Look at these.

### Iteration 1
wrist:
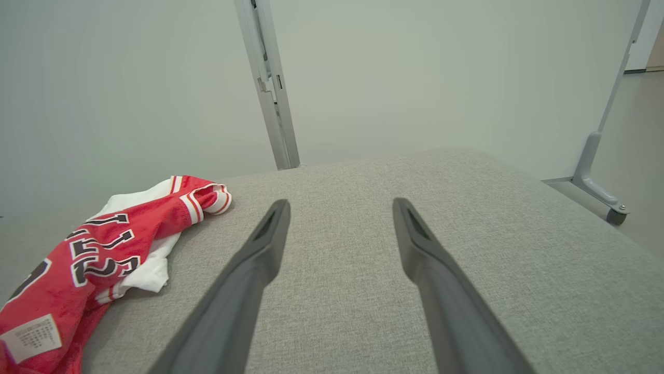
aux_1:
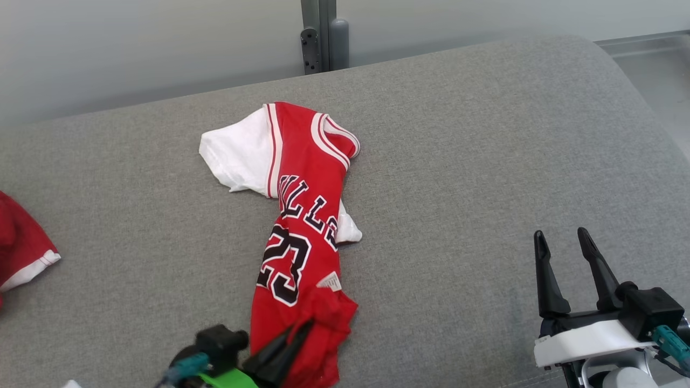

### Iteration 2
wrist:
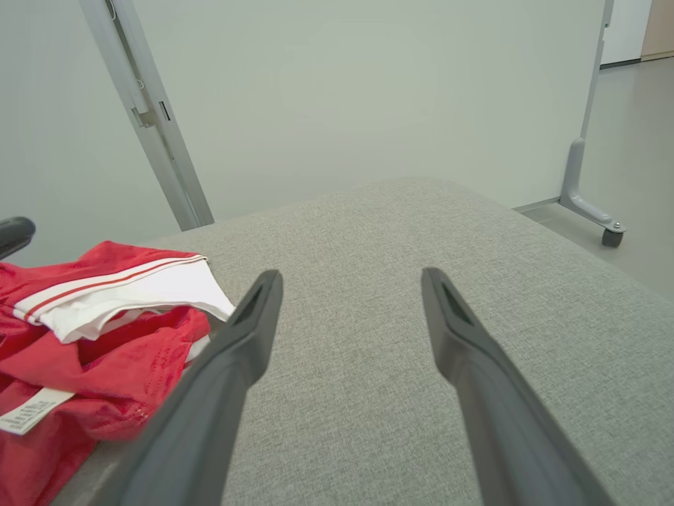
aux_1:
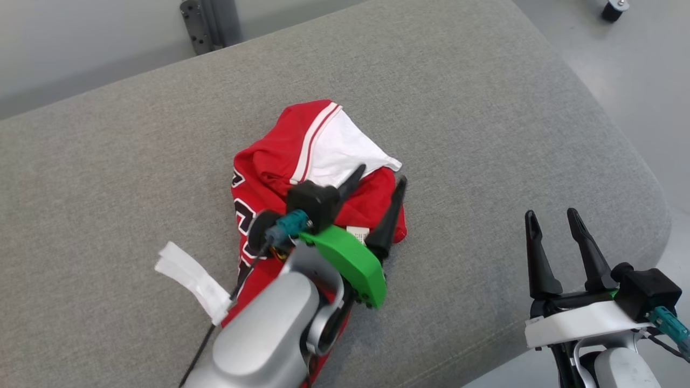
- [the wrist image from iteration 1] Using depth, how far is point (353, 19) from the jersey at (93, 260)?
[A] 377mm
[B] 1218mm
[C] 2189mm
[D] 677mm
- [D]
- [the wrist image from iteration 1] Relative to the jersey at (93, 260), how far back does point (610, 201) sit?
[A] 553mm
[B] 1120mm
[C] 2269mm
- [A]
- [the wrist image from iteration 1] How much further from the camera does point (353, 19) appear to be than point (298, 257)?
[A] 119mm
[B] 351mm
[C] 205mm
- [B]
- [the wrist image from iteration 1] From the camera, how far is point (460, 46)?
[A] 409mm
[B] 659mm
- [B]
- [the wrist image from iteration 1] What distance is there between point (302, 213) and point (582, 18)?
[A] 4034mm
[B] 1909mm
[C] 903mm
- [C]
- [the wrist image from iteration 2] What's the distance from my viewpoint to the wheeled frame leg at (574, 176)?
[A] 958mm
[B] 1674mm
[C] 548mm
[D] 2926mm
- [A]
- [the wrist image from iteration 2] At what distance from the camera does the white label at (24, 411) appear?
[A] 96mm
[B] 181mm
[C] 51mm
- [B]
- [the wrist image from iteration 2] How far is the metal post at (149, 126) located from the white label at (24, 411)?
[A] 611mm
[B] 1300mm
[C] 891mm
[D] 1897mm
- [A]
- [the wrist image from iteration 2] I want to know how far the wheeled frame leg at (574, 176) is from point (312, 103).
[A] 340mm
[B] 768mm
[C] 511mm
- [B]
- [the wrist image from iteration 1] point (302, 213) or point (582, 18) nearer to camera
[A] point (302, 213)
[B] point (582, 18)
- [A]
